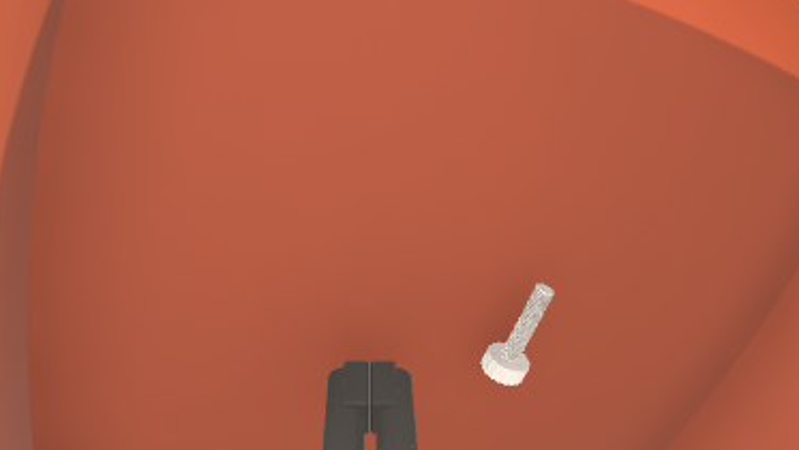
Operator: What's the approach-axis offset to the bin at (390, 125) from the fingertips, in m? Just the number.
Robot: 0.01
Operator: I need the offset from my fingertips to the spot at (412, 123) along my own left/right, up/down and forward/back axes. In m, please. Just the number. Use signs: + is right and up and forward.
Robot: [0.01, 0.07, 0.01]
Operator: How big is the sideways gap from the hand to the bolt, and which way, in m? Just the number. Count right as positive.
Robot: 0.04
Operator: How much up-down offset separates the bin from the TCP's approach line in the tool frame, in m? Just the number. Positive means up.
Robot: 0.07
